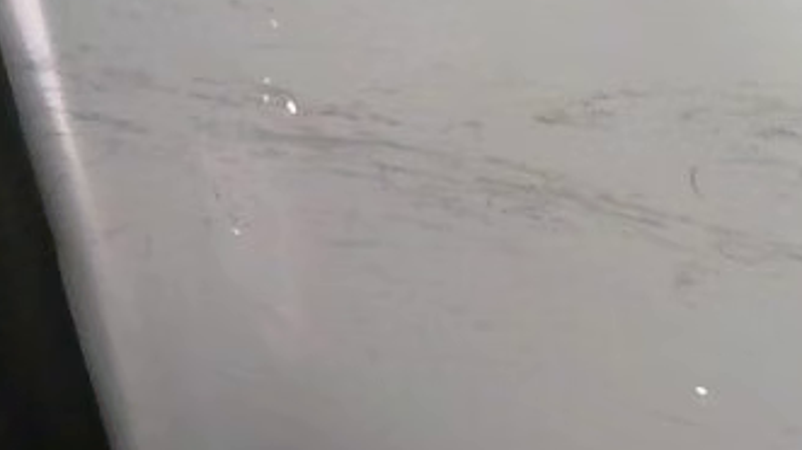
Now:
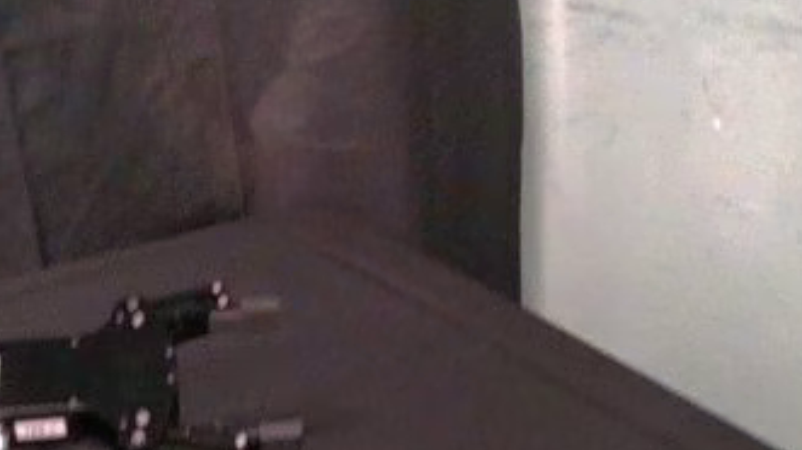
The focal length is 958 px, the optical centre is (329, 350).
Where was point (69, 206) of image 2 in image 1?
out of view
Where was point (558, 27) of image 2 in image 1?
[70, 138]
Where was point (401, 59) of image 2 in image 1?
out of view
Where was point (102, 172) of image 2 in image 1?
out of view
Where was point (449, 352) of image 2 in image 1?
out of view
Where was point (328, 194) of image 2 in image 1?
out of view
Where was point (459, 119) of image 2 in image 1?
out of view
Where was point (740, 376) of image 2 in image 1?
out of view
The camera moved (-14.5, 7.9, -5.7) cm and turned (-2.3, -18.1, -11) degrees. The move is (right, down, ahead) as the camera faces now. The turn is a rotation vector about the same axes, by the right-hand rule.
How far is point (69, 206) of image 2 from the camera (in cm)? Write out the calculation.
Match in image 1: out of view, so can't triangulate
Estimated depth ≈ 82.8 cm
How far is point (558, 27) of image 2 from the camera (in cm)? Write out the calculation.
Match in image 1: (70, 138)
Lens distortion: small
Without the rotation = (70, 138) rotated by (2.3, 18.1, 11) degrees = (424, 87)
Parallax in x = 424 - 558 = -134 px
Pixels from centre = 424 - 329 = 95 px
Depth = (focal length × move right - pixels from centre × move ahead) / parallax = (958 × (-14.5) - 95 × (-5.7)) / (-134) = (-13891 - (-541.5)) / (-134) = -13349.5 / (-134) = 99.6 cm
